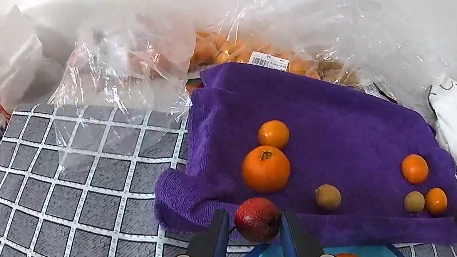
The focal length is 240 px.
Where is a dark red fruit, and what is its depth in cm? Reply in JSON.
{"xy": [256, 217], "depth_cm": 12.2}
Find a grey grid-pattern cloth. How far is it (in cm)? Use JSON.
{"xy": [64, 210], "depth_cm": 16.0}
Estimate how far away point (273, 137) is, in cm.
23.4
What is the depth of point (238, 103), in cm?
25.8
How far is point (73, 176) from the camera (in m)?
0.183
